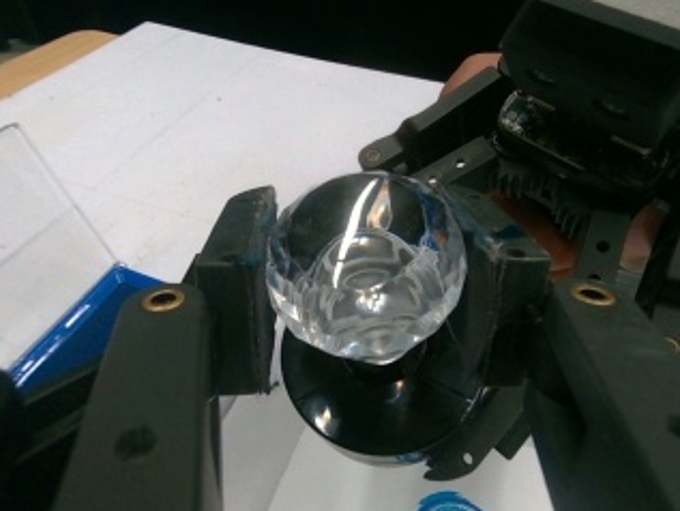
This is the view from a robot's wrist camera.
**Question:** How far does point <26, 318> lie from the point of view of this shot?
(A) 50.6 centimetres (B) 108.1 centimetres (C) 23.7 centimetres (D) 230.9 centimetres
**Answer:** (C) 23.7 centimetres

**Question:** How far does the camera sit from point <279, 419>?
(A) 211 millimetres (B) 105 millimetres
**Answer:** (A) 211 millimetres

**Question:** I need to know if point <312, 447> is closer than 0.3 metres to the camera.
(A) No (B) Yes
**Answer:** (B) Yes

